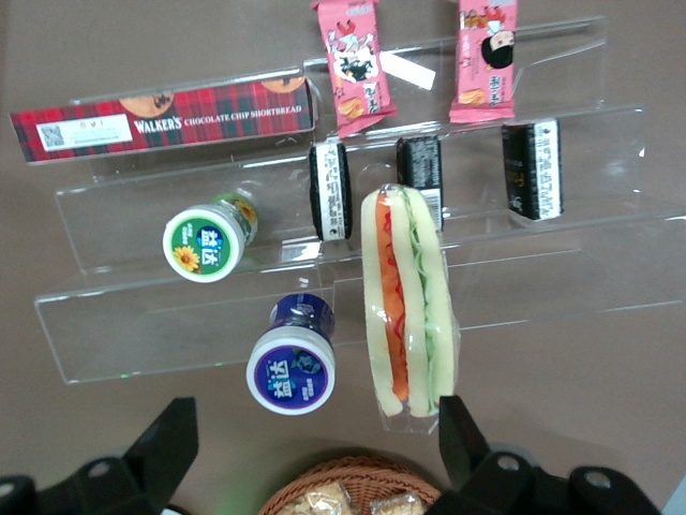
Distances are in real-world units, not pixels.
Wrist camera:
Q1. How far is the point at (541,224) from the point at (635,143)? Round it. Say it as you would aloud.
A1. Twenty-two centimetres.

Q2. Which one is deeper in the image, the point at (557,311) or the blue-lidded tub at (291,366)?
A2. The point at (557,311).

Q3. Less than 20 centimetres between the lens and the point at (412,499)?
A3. No.

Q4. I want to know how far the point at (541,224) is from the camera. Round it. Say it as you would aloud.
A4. Thirty-three centimetres.

